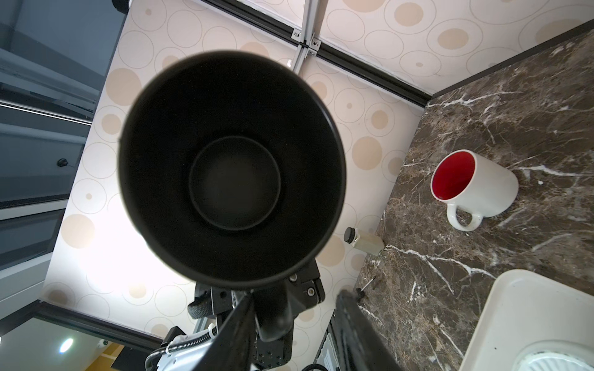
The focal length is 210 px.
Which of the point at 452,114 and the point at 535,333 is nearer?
the point at 535,333

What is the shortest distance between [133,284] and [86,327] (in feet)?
0.577

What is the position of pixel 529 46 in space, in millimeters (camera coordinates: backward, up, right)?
(-396, 246, 445)

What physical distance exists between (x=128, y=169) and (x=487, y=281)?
1.458 feet

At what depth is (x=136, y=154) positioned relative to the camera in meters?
0.079

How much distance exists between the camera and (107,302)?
2.224ft

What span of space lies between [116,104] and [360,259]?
90.8cm

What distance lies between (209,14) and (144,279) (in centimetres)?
81.6

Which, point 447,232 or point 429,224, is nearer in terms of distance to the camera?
point 447,232

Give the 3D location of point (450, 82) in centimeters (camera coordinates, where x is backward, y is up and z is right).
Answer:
(-57.7, 26.4, 42.8)

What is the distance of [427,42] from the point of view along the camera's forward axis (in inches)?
19.31

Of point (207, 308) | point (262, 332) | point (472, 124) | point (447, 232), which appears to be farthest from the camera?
point (472, 124)

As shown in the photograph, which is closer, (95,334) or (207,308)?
(207,308)

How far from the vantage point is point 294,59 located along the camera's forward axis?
0.640 m

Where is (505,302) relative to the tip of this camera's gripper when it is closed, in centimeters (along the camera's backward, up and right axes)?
(-18.3, -9.8, 28.1)

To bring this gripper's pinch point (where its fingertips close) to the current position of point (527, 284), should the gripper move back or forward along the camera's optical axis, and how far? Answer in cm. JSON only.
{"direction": "forward", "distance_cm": 16.9}

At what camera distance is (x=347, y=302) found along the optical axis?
0.083 m

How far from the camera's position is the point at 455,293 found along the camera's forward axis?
0.350 m

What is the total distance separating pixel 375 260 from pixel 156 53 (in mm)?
880

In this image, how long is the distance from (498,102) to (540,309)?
0.341 m

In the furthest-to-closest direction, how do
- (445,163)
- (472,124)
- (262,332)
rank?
1. (472,124)
2. (445,163)
3. (262,332)

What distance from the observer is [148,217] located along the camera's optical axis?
7.9 cm

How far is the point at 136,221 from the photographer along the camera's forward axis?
0.234 ft

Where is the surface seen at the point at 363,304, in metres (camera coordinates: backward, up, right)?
(-0.586, -0.320, 0.189)

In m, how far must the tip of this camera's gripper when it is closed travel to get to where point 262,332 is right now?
0.024

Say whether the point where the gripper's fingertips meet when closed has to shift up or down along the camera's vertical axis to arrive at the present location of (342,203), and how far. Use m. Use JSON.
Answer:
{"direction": "up", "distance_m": 0.042}

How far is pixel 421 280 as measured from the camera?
16.78 inches
